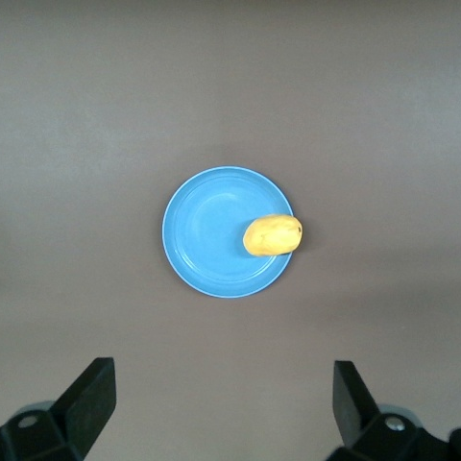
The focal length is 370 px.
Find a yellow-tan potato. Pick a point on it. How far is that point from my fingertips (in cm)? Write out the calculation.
Where the fingertips would meet: at (227, 367), depth ~ 16.4 cm
Yellow-tan potato: at (273, 234), depth ~ 51.6 cm
Ahead = object depth - fingertip depth = 51.6 - 16.4 = 35.2 cm
Right of the fingertips ~ 4.0 cm
Down from the fingertips ~ -5.6 cm
Total distance = sqrt(ahead**2 + right**2 + down**2) = sqrt(35.2**2 + 4.0**2 + (-5.6)**2) = 35.9 cm
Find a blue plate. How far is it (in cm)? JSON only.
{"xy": [211, 240], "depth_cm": 57.9}
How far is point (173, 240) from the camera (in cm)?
57.4
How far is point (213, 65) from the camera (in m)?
0.547
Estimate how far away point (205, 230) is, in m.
0.577
